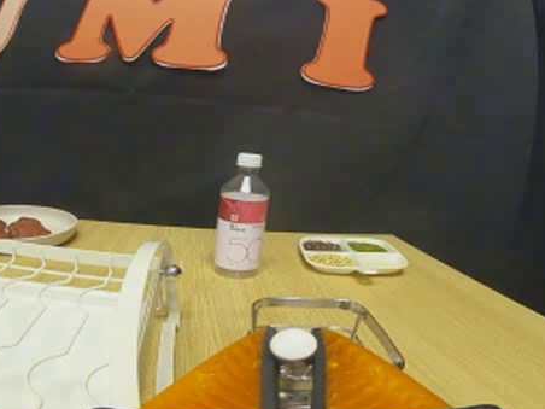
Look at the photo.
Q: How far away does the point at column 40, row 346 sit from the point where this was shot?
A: About 27.0 centimeters.
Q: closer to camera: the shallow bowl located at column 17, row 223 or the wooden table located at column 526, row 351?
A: The wooden table.
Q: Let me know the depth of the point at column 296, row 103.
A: About 73.5 centimeters.
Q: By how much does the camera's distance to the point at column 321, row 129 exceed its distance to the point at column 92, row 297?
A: About 38.2 centimeters.
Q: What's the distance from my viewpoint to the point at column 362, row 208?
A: About 80.5 centimeters.
